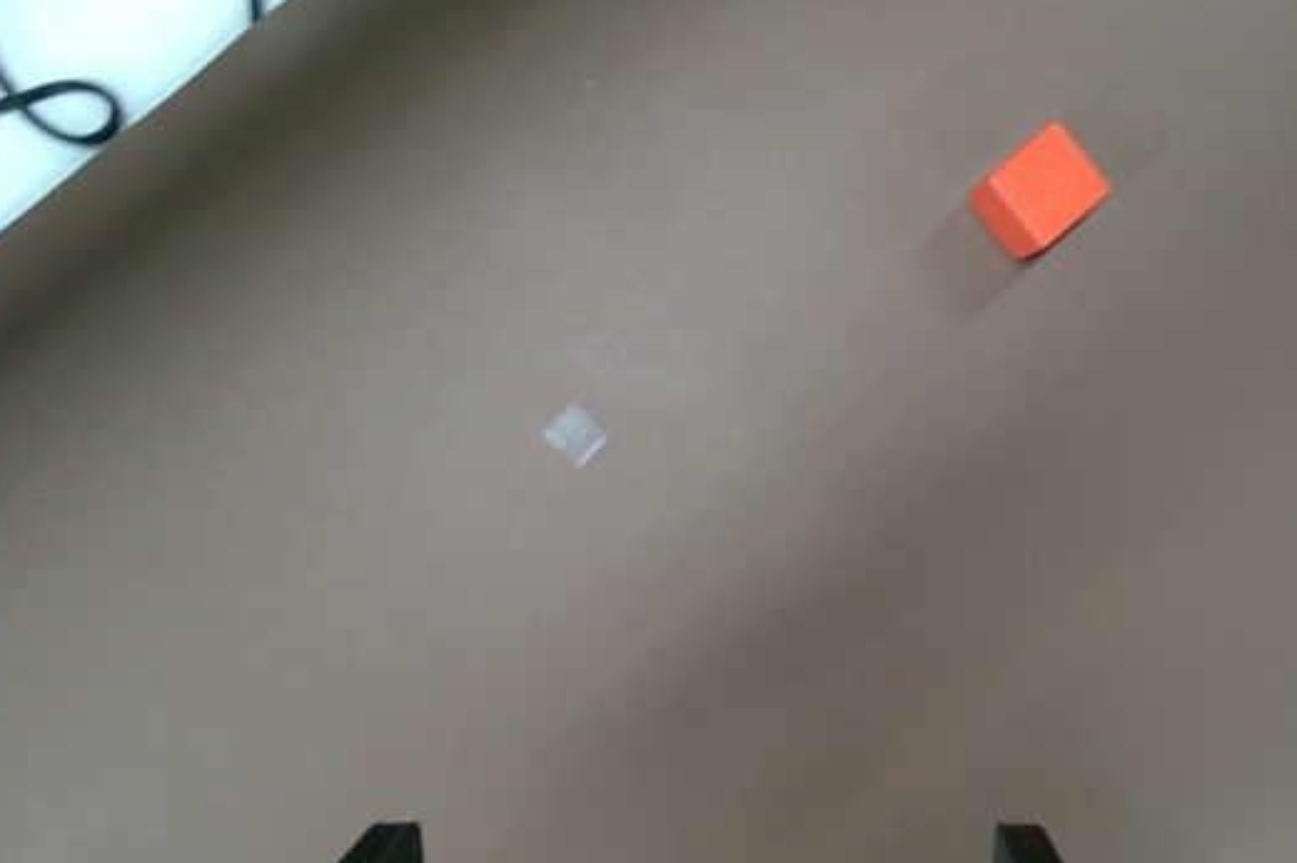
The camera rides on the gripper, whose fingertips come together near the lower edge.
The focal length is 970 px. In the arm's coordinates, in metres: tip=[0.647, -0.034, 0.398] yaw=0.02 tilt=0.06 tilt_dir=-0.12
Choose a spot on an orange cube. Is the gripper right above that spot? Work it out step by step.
Orange cube: pixel (1046, 188)
Going straight down, the gripper lands at: (717, 520)
Offset right in the picture ≈ 0.181 m
Offset up in the picture ≈ 0.180 m
Picture right, in the arm's axes = (cos(yaw), sin(yaw)) = (cos(0.02), sin(0.02)) = (1.000, 0.020)
Picture up, in the arm's axes = (-sin(yaw), cos(yaw)) = (-0.020, 1.000)
Move = offset right × picture right + offset up × picture up = 0.181 × (1.000, 0.020) + 0.180 × (-0.020, 1.000) = (0.177, 0.184) m
Target = tip + move = (0.647, -0.034) + (0.177, 0.184) = (0.824, 0.150) m
Distance to move = √(0.177² + 0.184²) = 0.255 m
Lined up (within 0.02 m)? 0.255 ≥ 0.02, so no
